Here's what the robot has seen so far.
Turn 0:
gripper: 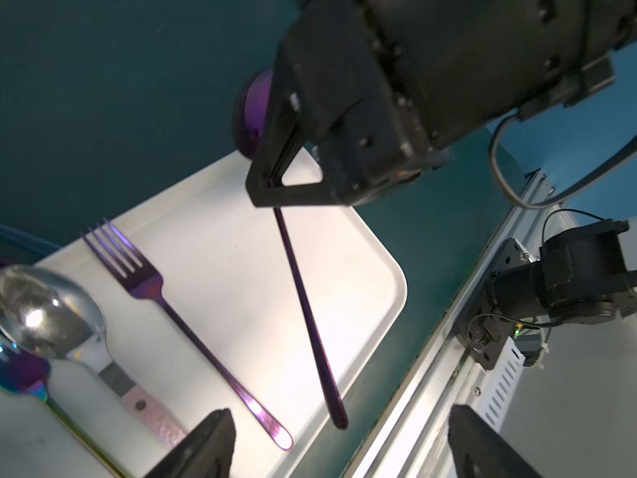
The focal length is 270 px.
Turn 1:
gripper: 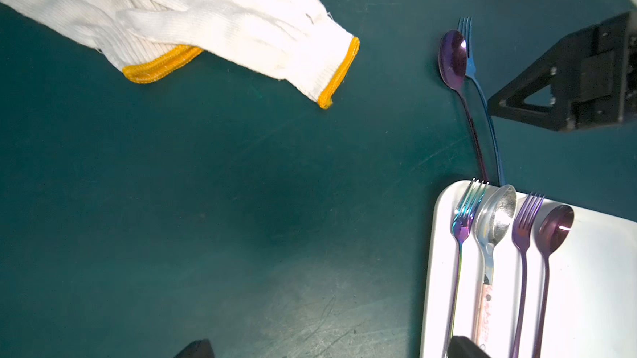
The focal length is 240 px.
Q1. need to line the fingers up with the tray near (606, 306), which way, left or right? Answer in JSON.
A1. {"value": "right"}

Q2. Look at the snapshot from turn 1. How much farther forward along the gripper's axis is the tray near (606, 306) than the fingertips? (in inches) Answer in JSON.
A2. {"value_in": 5.5}

